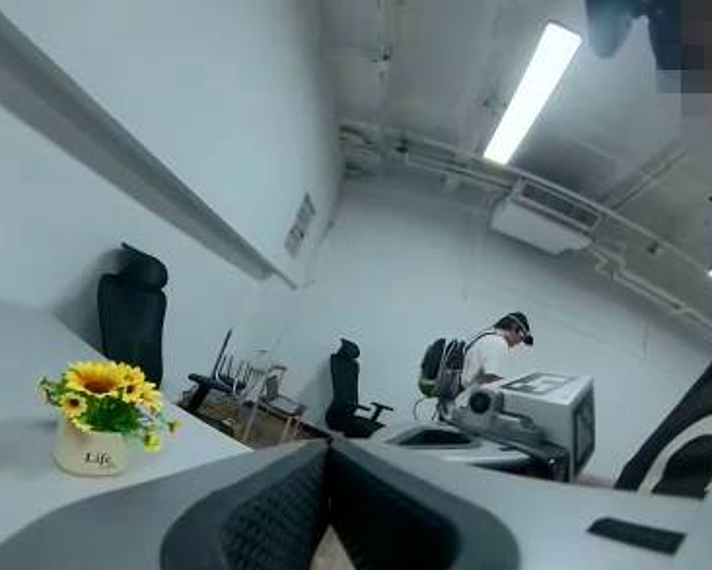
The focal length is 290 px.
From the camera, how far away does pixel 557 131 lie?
2.082 meters

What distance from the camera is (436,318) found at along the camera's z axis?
3054mm

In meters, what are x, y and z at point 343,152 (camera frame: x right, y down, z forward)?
(-0.121, -1.458, 3.095)

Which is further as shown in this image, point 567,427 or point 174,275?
point 174,275

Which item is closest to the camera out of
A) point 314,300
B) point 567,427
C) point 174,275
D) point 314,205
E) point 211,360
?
point 567,427

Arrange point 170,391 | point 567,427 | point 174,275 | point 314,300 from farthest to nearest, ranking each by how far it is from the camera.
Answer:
point 314,300 > point 170,391 > point 174,275 > point 567,427

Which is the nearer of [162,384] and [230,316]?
[162,384]

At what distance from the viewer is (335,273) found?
320.5 centimetres

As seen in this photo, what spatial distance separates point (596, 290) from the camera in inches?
120.41

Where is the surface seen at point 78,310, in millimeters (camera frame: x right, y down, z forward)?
(-1134, 90, 905)

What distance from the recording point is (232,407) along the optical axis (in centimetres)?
208.8

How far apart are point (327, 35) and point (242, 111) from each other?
1093 millimetres

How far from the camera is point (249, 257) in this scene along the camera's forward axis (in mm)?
2209

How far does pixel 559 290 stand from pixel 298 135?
316.6 cm

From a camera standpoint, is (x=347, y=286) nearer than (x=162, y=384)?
No

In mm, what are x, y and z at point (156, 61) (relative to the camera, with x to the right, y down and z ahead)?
(-677, -809, 760)

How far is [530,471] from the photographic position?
0.152m

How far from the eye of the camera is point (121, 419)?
1.063ft

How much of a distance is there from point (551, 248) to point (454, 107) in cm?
183.9

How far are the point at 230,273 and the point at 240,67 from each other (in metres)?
1.332

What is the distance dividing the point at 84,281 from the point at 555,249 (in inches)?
154.64

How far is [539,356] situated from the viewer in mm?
2926

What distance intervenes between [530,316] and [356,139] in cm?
262.6
